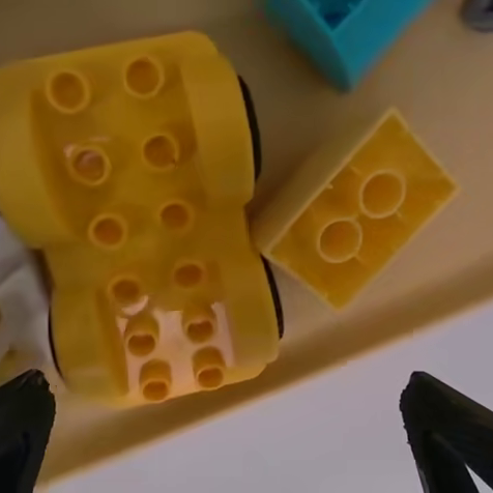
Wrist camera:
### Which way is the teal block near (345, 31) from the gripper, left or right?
right

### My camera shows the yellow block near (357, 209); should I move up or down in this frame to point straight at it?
up

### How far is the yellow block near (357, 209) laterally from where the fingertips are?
right by 3.5 centimeters

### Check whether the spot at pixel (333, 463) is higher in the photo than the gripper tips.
no

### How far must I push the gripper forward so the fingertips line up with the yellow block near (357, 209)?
2.9 centimeters

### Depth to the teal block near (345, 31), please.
9.2 centimeters

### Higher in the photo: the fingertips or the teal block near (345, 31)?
the teal block near (345, 31)

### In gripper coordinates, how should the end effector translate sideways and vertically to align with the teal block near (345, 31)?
right by 2.8 centimeters, then up by 7.7 centimeters

